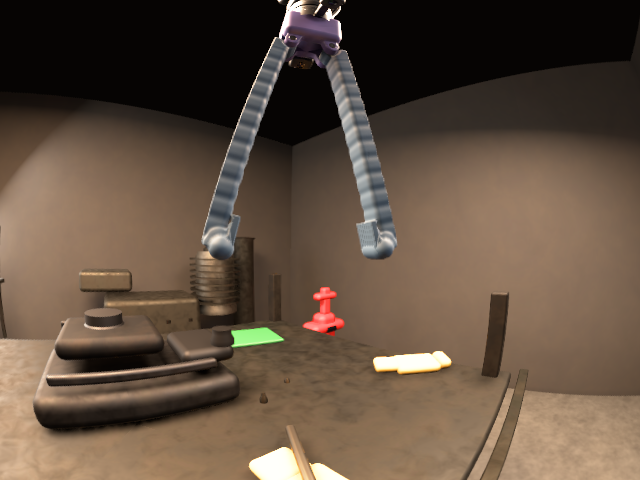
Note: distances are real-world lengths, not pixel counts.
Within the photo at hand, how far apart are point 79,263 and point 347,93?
3.012 m

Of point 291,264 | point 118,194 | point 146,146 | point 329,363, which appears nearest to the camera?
point 329,363

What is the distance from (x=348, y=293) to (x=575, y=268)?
2413 mm

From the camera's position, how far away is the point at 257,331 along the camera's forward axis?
1292mm

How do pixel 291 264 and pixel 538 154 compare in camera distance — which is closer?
pixel 538 154

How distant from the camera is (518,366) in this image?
172.3 centimetres

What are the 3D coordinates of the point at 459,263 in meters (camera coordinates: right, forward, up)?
(1.259, 2.225, -0.212)

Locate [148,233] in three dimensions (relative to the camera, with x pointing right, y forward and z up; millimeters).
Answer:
(-1863, 2548, 71)

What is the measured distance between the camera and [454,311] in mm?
2228

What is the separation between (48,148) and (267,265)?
3147 mm

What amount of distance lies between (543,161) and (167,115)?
3897 millimetres

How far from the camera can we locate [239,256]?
2.840 meters

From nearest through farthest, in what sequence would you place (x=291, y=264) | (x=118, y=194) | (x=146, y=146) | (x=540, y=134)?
(x=540, y=134)
(x=118, y=194)
(x=146, y=146)
(x=291, y=264)

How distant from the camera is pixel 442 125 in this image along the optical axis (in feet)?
7.671

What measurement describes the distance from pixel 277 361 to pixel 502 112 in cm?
260.7

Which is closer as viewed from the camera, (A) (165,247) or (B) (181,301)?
(B) (181,301)

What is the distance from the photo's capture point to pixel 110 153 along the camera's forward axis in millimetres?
2204

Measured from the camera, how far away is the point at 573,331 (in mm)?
1411

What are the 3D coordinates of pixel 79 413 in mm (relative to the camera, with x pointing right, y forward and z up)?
(-527, 338, -380)

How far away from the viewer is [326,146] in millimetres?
3492

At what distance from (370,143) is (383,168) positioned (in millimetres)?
2708

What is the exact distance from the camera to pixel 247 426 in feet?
1.732
